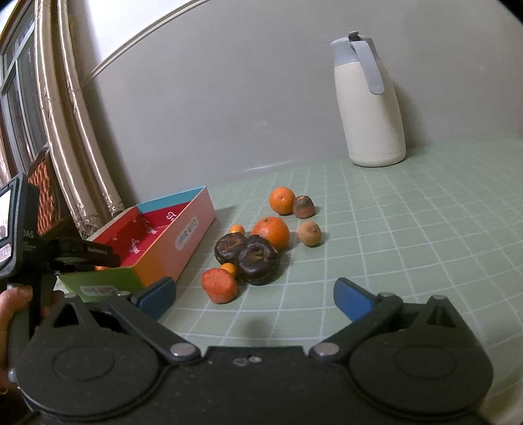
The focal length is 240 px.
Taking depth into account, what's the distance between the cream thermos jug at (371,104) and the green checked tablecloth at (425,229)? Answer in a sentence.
The distance separating the cream thermos jug and the green checked tablecloth is roughly 10.7 inches.
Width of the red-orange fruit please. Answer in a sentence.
The red-orange fruit measures 1.2 inches across.
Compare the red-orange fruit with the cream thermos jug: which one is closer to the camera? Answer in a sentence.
Weighing the red-orange fruit against the cream thermos jug for camera distance, the nearer is the red-orange fruit.
